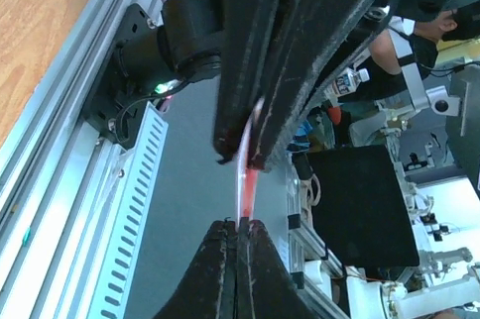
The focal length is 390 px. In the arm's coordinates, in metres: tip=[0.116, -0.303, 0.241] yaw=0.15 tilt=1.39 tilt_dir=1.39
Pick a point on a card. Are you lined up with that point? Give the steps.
Card: at (244, 190)
Going straight down, the gripper lands: left of the image
Offset right in the image ≈ 0.005 m
Offset up in the image ≈ 0.017 m
Image right, in the arm's axes = (cos(yaw), sin(yaw)) = (cos(0.15), sin(0.15)) = (0.989, 0.149)
Image up, in the arm's axes = (-sin(yaw), cos(yaw)) = (-0.149, 0.989)
Move = offset right × image right + offset up × image up = 0.005 × (0.989, 0.149) + 0.017 × (-0.149, 0.989) = (0.002, 0.018) m
Target = tip + move = (0.116, -0.303) + (0.002, 0.018) = (0.118, -0.285) m
Length of the move = √(0.002² + 0.018²) = 0.018 m
Lined up (within 0.02 m)? 0.018 < 0.02, so yes
